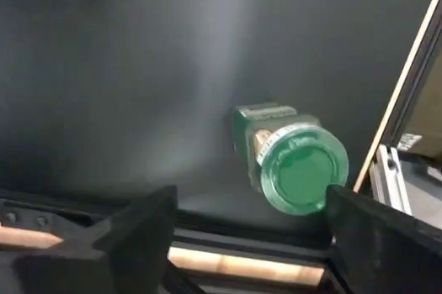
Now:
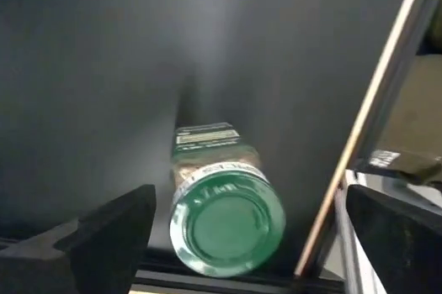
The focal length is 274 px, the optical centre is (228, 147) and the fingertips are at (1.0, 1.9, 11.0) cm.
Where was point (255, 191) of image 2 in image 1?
[327, 145]
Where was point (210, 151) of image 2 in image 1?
[276, 120]
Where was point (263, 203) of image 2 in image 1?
[333, 153]
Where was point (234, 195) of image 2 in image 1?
[312, 147]
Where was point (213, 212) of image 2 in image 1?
[295, 162]
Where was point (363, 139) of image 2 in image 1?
[394, 119]
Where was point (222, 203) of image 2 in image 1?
[301, 154]
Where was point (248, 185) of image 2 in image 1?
[322, 139]
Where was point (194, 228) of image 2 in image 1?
[280, 177]
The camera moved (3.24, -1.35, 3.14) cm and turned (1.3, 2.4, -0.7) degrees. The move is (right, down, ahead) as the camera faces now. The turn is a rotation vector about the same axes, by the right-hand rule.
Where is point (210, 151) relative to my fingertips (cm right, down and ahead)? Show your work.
Match in image 1: (276, 120)
Lens distortion: small
With the camera's turn undone = (276, 120) rotated by (-1.3, -2.4, 0.7) degrees = (264, 127)
Shift in x = 264 - 210 = 54 px
Pixels from centre = 264 - 228 = 36 px
Depth = (focal length * move right - pixels from centre * move ahead) / shift = (274 * 3.24 - 36 * 3.14) / 54 = (887.76 - 113.04) / 54 = 774.72 / 54 = 14.3 cm
Right of the camera = (x - centre x) * depth / focal length = (210 - 228) * 14.3 / 274 = -0.9 cm
Down from the camera = (y - centre y) * depth / focal length = (151 - 147) * 14.3 / 274 = 0.2 cm
Offset = (right, down, depth) - fingertips = (-0.9, 0.2, 14.3) - (1.0, 1.9, 11.0) = (-1.9, -1.7, 3.3) cm
Would closing now pinch that exact spot? no
